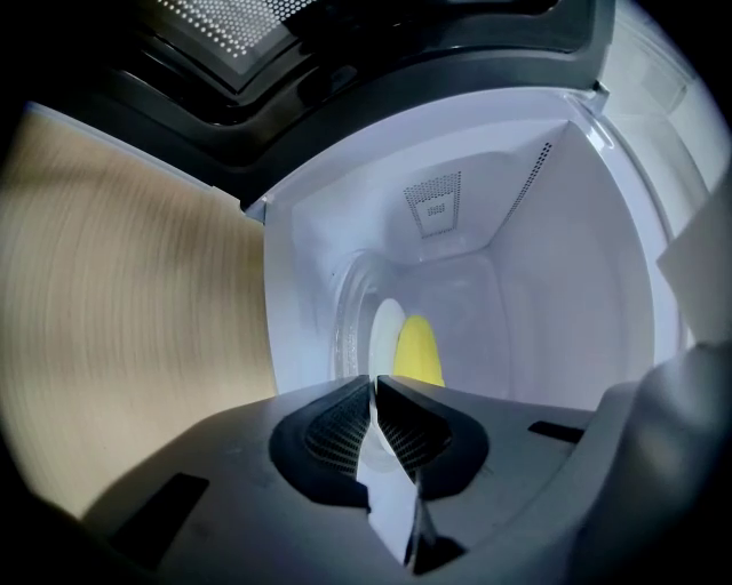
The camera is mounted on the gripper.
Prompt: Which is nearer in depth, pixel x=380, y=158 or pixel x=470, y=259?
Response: pixel x=380, y=158

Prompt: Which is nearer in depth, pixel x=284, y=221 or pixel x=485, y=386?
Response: pixel x=284, y=221

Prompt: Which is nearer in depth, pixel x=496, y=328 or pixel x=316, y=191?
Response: pixel x=316, y=191

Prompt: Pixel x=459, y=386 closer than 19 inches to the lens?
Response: Yes.

